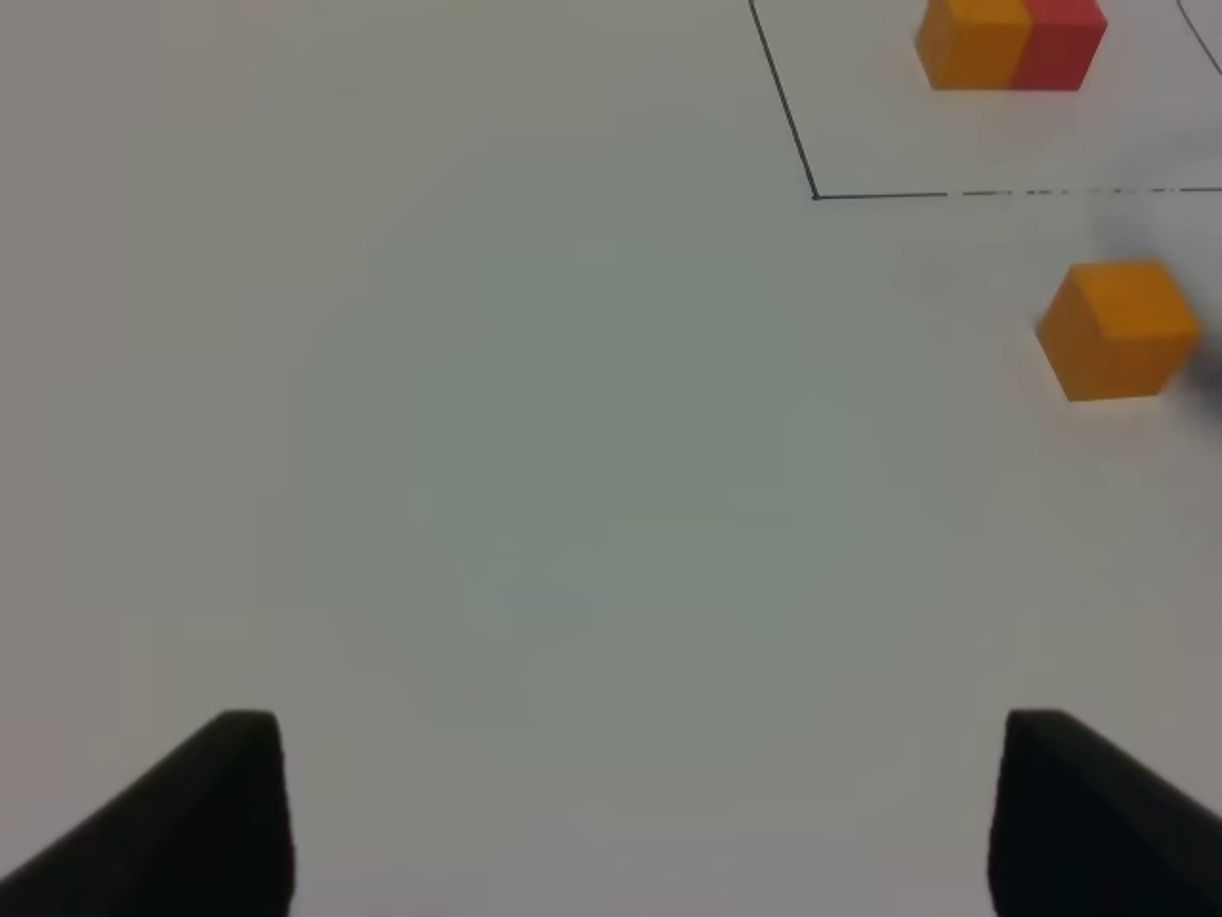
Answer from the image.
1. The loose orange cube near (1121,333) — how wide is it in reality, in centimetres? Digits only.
5.1
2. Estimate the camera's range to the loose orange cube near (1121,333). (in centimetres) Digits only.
36.9
